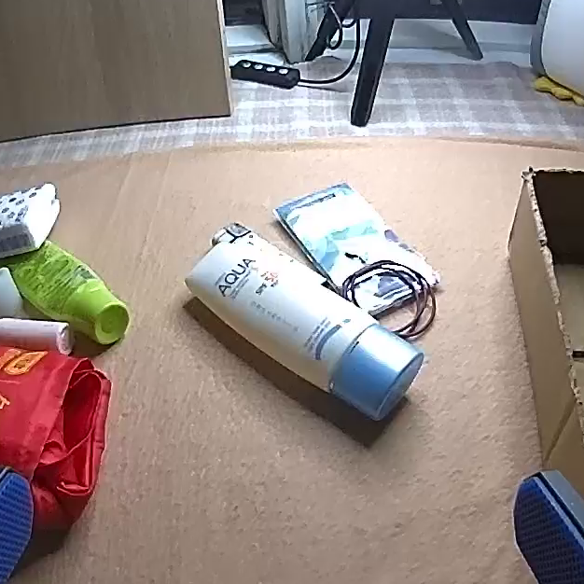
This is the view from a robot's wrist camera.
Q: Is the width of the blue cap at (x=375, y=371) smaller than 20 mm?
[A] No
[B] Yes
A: [A]
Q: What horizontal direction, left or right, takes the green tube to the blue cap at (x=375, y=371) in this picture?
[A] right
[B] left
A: [A]
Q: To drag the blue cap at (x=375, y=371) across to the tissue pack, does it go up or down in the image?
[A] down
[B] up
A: [B]
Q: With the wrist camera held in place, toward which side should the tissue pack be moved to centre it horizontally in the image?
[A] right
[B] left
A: [A]
